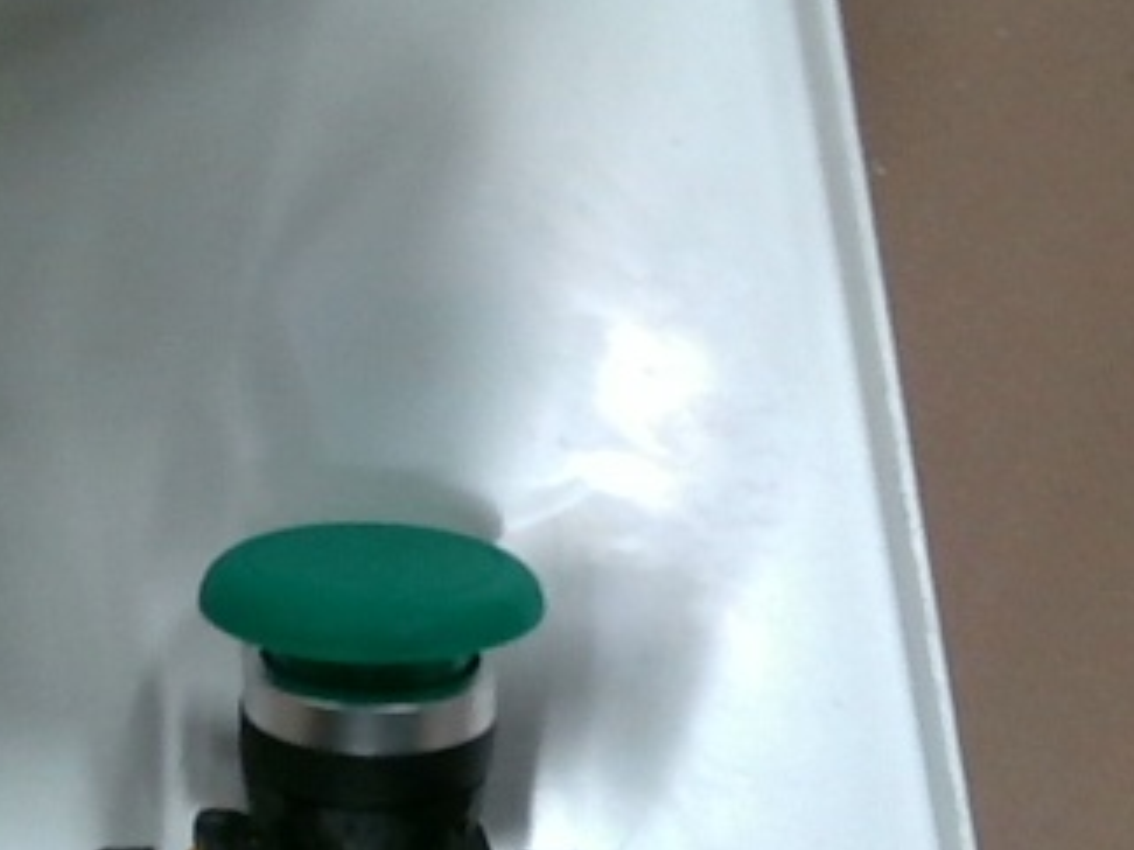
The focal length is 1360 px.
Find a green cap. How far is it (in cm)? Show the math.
Location: (309, 592)
Edge pixels: (201, 592), (540, 592)
Apparent size = 540 - 201 = 339 px
Actual size ≈ 3.8 cm
Depth = focal length · actual size / apparent size = 1360 · 3.8 / 339 = 15.2 cm
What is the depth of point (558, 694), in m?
0.19
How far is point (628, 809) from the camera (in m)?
0.19
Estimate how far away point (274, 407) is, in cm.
18.2
